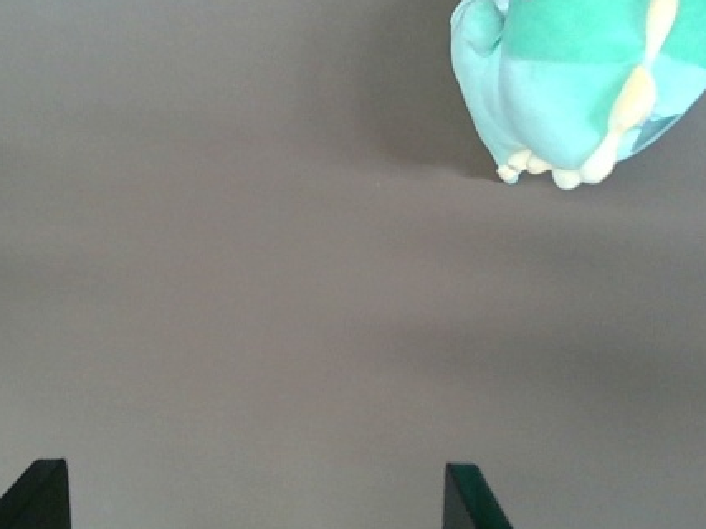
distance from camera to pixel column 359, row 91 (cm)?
47 centimetres
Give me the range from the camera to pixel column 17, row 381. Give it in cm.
54 centimetres
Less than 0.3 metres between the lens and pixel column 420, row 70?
no
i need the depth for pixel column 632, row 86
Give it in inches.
12 inches
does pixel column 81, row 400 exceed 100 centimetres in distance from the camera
no
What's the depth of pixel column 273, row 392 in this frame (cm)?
55 centimetres
